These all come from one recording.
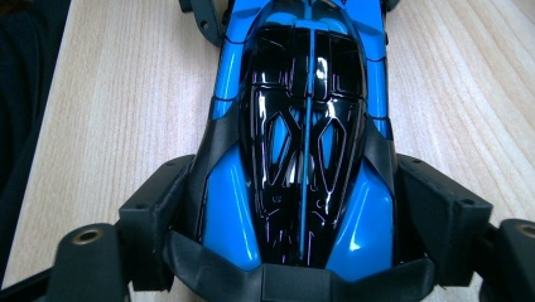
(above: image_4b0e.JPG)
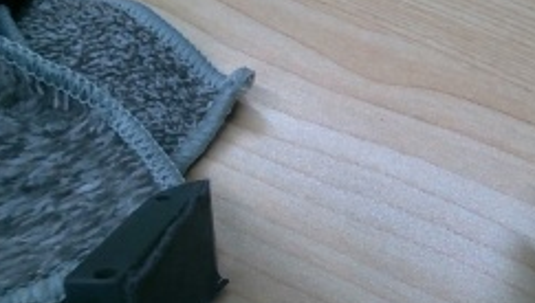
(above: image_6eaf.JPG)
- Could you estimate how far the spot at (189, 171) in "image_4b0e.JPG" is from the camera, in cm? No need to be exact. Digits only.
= 8
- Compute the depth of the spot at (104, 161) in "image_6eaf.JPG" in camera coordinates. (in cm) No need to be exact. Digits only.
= 13
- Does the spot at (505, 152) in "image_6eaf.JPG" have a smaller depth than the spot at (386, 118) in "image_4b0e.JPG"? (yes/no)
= no
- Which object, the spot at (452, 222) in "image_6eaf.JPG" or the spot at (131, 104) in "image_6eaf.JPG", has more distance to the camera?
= spot at (131, 104) in "image_6eaf.JPG"
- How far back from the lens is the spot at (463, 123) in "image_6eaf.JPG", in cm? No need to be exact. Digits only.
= 13
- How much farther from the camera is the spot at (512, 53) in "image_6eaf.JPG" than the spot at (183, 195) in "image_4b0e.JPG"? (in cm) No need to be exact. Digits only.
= 6
